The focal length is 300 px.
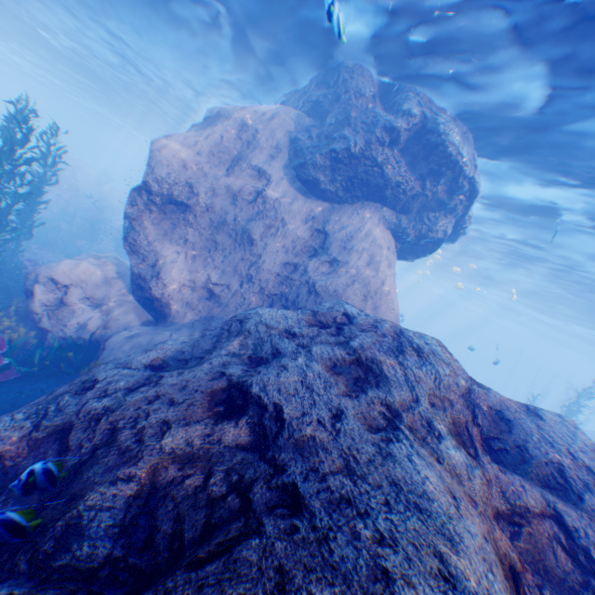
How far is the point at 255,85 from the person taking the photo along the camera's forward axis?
14.7m

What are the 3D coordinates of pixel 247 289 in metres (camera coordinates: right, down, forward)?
(-1.56, -0.25, 9.33)

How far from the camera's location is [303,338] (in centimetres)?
534

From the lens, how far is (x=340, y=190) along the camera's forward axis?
33.1 feet

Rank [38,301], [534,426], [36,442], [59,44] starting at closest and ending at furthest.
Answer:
[36,442] → [534,426] → [38,301] → [59,44]

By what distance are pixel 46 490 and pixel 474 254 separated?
28.5 metres

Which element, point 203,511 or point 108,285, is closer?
point 203,511

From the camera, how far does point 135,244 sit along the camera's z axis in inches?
343

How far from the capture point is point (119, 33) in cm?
1611

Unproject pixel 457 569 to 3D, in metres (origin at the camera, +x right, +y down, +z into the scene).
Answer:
(1.15, 1.94, 2.13)

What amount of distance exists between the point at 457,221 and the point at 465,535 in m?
11.0

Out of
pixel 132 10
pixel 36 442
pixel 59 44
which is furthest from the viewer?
pixel 59 44

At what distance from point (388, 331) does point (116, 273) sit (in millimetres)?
8164

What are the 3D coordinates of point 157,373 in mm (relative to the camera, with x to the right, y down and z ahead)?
(-2396, 1297, 5094)

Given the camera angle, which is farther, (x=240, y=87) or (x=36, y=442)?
(x=240, y=87)

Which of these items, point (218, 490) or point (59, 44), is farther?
point (59, 44)

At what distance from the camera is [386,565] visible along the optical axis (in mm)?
2055

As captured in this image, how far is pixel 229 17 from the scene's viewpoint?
1087 centimetres

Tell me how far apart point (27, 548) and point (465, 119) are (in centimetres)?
1400

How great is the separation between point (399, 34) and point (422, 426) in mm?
10150

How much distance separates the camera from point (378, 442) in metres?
3.34

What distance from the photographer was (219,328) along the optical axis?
248 inches

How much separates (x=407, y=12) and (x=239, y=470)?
10714 millimetres
